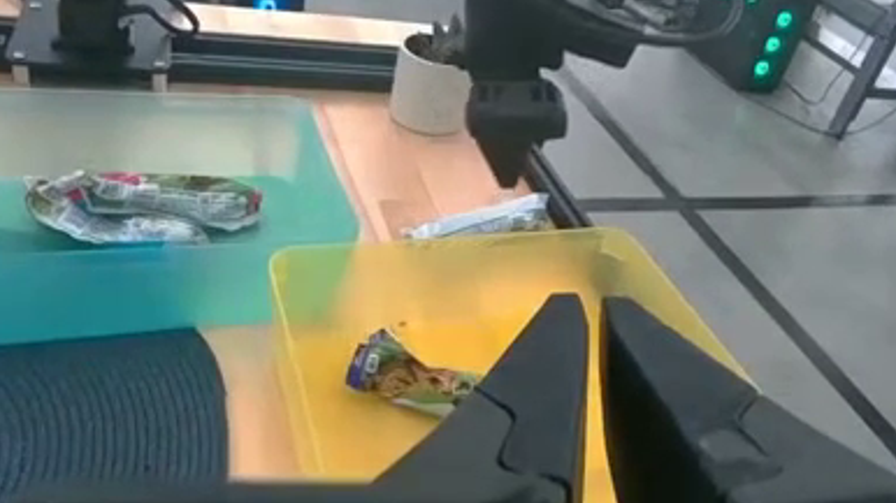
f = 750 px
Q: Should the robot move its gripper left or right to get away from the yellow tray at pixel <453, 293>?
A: right
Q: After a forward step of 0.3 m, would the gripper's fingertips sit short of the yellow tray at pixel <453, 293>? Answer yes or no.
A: yes
